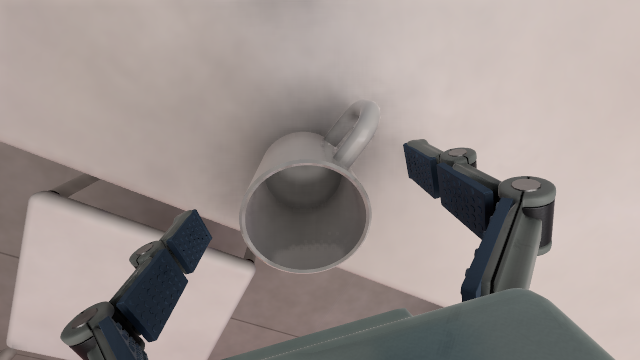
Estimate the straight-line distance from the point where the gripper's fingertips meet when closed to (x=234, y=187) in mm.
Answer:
68

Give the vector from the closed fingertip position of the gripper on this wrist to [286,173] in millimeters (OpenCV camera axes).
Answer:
(-15, -13, 29)

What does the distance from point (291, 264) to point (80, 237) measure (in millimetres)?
566

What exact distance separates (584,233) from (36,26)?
46.7 centimetres

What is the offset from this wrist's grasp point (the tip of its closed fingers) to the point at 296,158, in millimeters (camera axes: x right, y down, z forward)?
(-1, -19, -44)

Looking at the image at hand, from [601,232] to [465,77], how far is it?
0.226m

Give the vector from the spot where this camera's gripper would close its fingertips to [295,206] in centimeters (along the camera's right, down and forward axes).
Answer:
(-0.9, 1.3, 4.1)

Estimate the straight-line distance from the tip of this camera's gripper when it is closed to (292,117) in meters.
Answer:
0.058

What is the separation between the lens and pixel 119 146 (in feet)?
0.613

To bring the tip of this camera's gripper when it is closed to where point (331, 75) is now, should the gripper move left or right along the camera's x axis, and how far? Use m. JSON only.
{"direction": "right", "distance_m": 0.019}

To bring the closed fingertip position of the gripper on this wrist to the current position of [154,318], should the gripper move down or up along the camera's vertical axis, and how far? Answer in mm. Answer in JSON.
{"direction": "down", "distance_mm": 52}

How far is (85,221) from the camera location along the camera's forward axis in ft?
1.596

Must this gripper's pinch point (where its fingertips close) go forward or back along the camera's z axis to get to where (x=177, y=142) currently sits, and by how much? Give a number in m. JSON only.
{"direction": "forward", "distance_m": 0.019}

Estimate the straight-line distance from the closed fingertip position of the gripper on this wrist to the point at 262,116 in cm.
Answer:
6.5

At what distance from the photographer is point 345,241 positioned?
0.157 metres

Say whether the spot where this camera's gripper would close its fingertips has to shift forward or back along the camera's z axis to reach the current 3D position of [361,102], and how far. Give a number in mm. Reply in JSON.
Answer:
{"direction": "back", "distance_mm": 23}

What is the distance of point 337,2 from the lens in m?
0.164

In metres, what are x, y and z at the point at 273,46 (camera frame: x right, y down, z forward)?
(-0.031, -0.088, 0.170)

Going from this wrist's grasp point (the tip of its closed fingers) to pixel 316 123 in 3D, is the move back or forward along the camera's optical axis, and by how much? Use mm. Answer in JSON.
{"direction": "forward", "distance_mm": 22}

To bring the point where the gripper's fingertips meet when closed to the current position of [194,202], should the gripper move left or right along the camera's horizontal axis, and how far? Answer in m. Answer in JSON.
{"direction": "left", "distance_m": 0.090}
